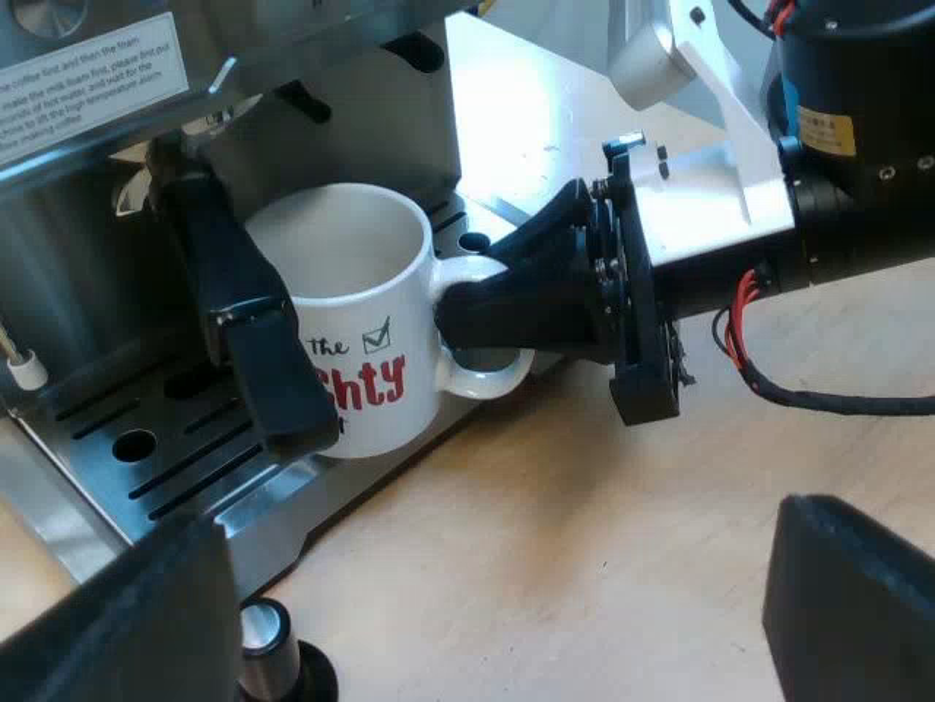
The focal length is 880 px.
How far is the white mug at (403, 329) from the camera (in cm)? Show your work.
True size ≈ 11.0 cm
Edge pixels: (354, 184), (433, 418)
Apparent size = sqrt((433 - 354)^2 + (418 - 184)^2) = 247 px
Depth = focal length * true size / apparent size = 880 * 11.0 / 247 = 39.2 cm
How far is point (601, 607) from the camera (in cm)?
41.3
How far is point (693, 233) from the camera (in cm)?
31.7
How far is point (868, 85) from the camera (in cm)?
27.4
